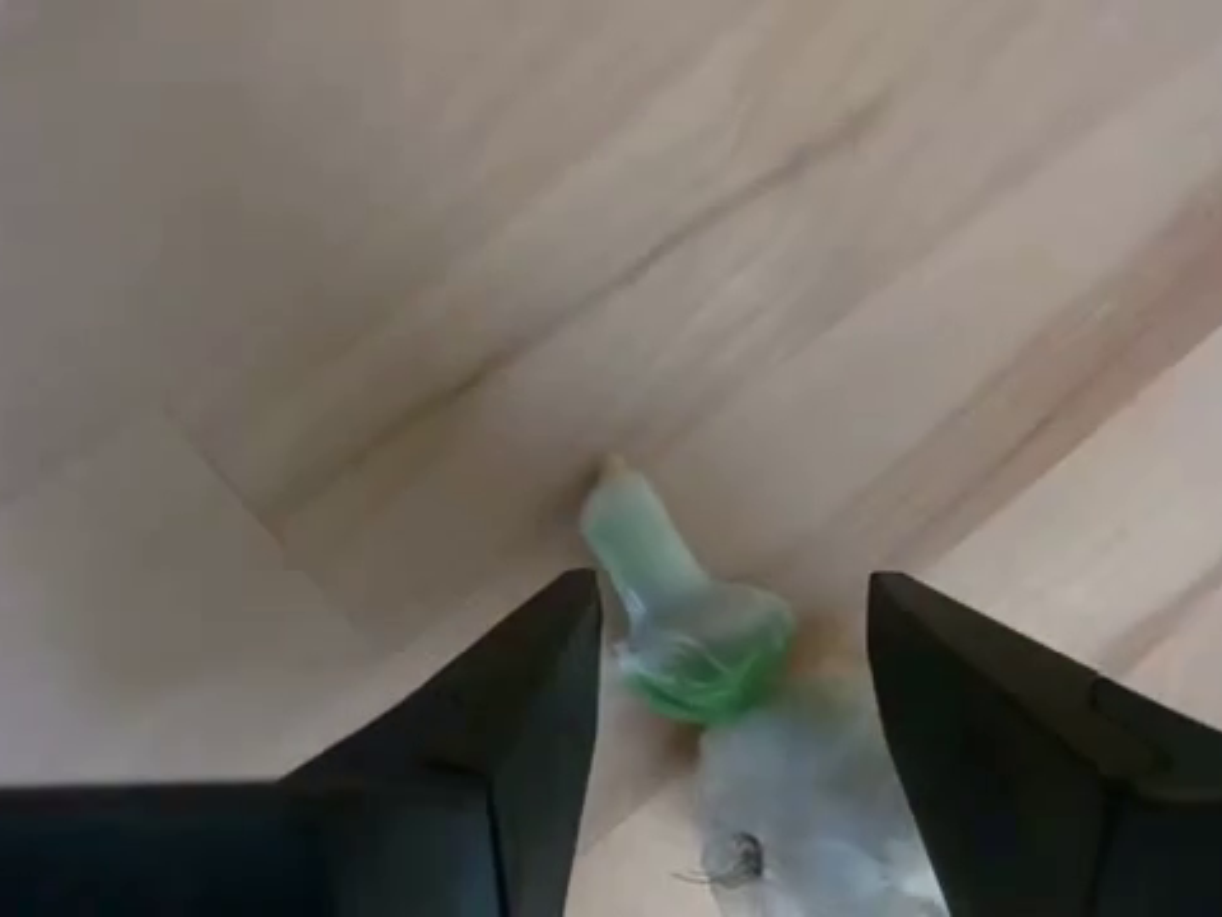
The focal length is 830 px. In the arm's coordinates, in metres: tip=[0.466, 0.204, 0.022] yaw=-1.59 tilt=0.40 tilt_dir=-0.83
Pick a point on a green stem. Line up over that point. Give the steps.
Green stem: at (675, 610)
Spot straight below the gripper: (690, 575)
Gap right in the picture ≈ -0.003 m
Gap up in the picture ≈ -0.005 m
Picture right, in the arm's axes = (cos(yaw), sin(yaw)) = (cos(-1.59), sin(-1.59)) = (-0.019, -1.000)
Picture up, in the arm's axes = (-sin(yaw), cos(yaw)) = (1.000, -0.019)
Move = gap right · picture right + gap up · picture up = -0.003 · (-0.019, -1.000) + (-0.005) · (1.000, -0.019) = (-0.005, 0.003) m
Target = tip + move = (0.466, 0.204) + (-0.005, 0.003) = (0.461, 0.207) m
Length of the move = √((-0.005)² + 0.003²) = 0.006 m
Lined up already (within 0.02 m)? 0.006 < 0.02, so yes
